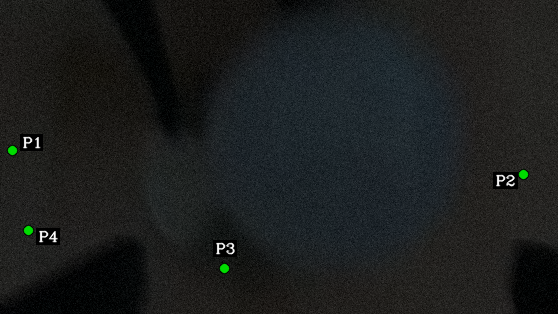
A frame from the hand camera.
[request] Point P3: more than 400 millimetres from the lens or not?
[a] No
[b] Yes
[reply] a
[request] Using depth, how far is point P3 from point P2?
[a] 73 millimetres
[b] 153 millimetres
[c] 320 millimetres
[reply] b
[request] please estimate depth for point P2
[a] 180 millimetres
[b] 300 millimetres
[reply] b
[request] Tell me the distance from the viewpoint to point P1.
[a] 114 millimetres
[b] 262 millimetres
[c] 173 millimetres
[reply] b
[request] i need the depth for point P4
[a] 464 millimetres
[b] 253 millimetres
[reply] b
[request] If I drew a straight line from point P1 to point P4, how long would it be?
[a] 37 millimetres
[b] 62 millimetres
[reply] a
